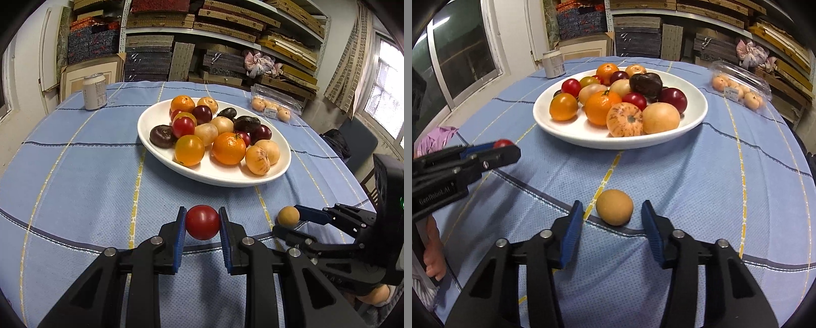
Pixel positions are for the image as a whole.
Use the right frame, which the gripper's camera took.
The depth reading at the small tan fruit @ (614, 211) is 0.108 m.
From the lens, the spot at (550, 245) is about 0.070 m away.
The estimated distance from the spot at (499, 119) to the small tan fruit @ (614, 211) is 0.330 m.
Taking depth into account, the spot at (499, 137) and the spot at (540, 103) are 0.104 m apart.
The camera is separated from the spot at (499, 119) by 0.271 m.
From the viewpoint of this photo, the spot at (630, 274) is 0.094 m away.
